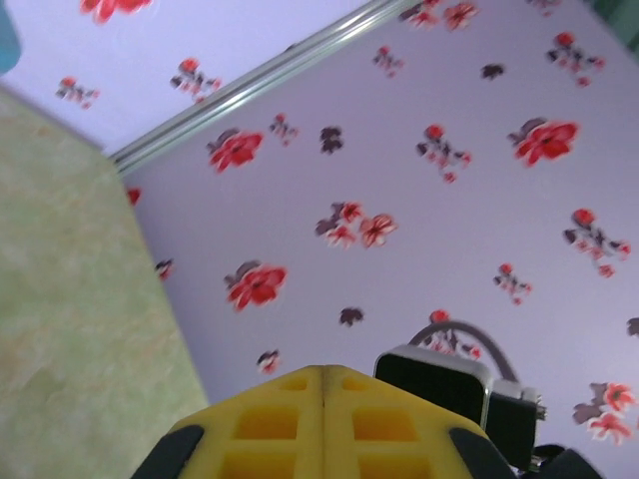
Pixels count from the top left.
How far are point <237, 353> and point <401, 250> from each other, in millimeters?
348 millimeters
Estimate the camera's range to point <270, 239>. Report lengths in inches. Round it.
29 inches
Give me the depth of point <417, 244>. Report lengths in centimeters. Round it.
70 centimeters
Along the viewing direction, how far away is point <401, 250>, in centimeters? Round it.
70 centimeters
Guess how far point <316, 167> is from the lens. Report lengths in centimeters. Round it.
76 centimeters
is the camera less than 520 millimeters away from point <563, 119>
nope
